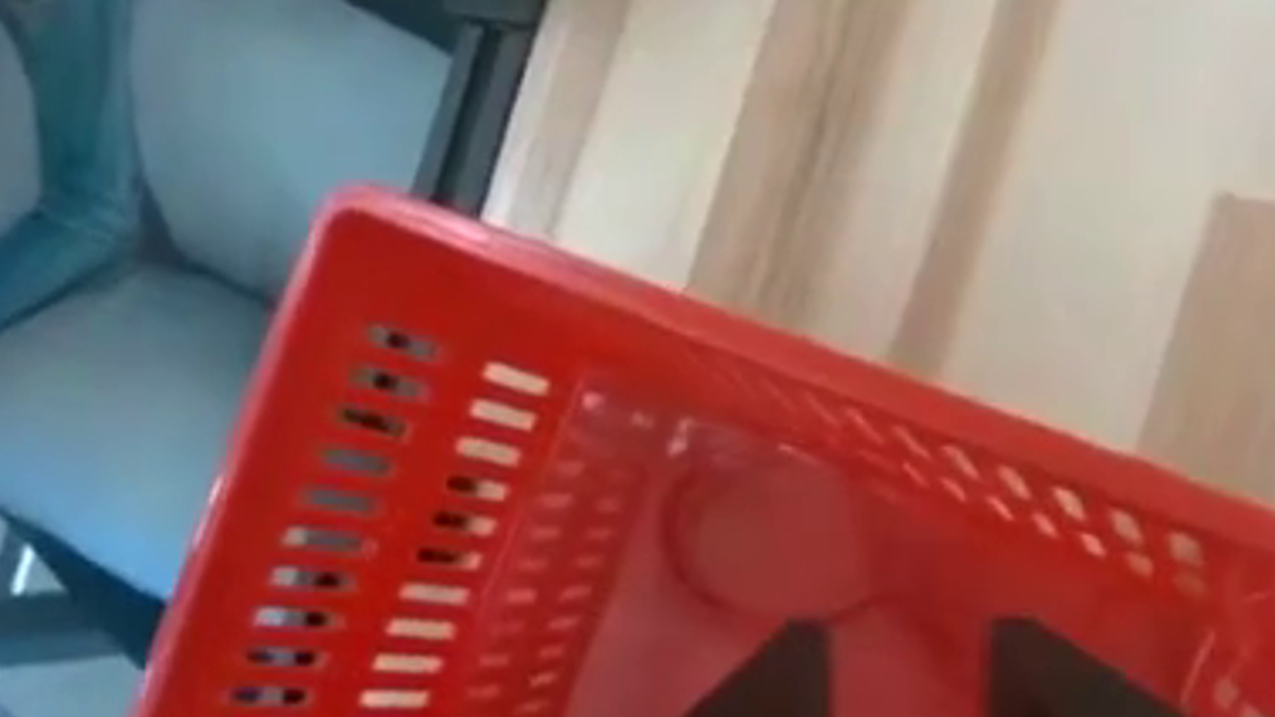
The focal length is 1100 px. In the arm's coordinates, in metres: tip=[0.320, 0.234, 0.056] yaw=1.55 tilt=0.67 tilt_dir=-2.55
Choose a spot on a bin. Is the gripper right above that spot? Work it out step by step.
Bin: at (397, 532)
Spot straight below the gripper: (1057, 658)
Gap right in the image ≈ -0.101 m
Gap up in the image ≈ 0.020 m
Image right, in the arm's axes = (cos(yaw), sin(yaw)) = (cos(1.55), sin(1.55)) = (0.021, 1.000)
Image up, in the arm's axes = (-sin(yaw), cos(yaw)) = (-1.000, 0.021)
Move = gap right × image right + gap up × image up = -0.101 × (0.021, 1.000) + 0.020 × (-1.000, 0.021) = (-0.022, -0.101) m
Goal = tip + move = (0.320, 0.234) + (-0.022, -0.101) = (0.298, 0.133) m
Distance to move = √((-0.022)² + (-0.101)²) = 0.103 m
Lined up (within 0.02 m)? 0.103 ≥ 0.02, so no
